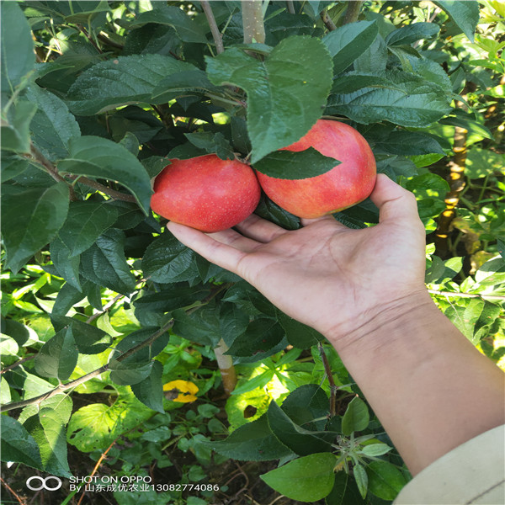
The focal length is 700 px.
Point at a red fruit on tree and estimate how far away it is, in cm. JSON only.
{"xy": [332, 181], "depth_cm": 46.2}
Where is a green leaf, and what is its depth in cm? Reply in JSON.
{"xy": [121, 82], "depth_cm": 44.0}
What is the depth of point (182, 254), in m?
0.534
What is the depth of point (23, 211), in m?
0.390
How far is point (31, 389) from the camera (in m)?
0.552
